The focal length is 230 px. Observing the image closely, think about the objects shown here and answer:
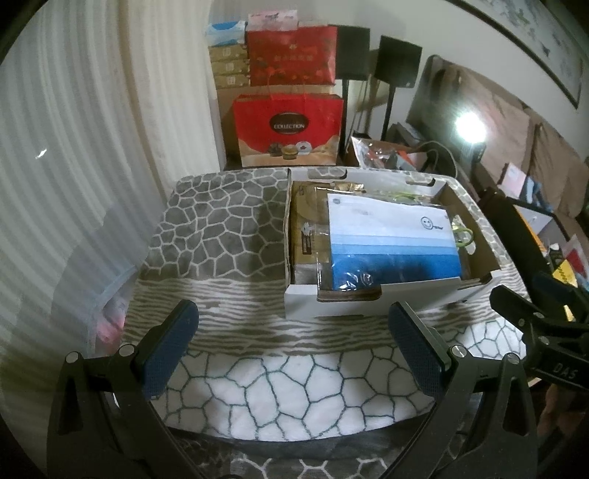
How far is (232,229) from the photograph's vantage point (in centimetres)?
30.4

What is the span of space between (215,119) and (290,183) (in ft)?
1.77

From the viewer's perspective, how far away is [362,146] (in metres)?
0.74

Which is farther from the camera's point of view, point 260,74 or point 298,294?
point 260,74

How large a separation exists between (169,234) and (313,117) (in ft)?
1.74

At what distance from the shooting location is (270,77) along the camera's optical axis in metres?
0.59

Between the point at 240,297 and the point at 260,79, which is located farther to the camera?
the point at 260,79

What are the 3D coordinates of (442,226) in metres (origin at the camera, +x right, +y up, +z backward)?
(0.184, 0.014, -0.236)

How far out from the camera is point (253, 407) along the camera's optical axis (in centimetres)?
15.9

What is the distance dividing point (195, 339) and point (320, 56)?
76.0 cm

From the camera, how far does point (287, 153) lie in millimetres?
707

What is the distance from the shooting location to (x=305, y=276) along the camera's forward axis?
197 millimetres

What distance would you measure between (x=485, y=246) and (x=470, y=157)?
0.53 meters

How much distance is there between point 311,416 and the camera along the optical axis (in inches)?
6.04

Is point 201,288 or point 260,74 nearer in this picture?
point 201,288

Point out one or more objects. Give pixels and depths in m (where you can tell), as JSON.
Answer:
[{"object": "stone-pattern blanket", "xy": [221, 228], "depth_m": 0.306}, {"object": "bright lamp", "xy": [469, 126], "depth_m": 0.514}, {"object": "white curtain", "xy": [91, 147]}, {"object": "shallow white cardboard box", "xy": [331, 307], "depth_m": 0.189}]

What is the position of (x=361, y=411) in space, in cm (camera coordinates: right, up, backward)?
(6.2, -15.5, -15.3)

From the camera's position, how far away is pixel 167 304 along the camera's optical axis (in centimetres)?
22.9
